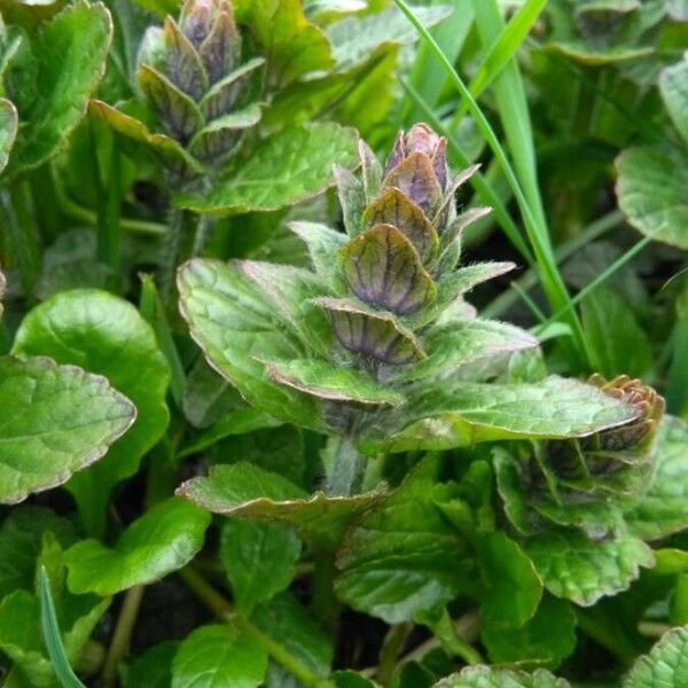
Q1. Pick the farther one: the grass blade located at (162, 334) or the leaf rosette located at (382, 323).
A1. grass blade

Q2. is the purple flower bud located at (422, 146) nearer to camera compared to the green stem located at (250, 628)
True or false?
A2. True

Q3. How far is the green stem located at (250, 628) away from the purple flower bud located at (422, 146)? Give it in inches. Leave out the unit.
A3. 3.4

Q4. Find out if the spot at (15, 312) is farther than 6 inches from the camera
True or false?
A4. True

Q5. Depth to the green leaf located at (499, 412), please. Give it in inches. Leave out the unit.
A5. 10.0

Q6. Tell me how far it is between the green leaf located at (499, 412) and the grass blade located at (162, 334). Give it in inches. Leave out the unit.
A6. 2.4

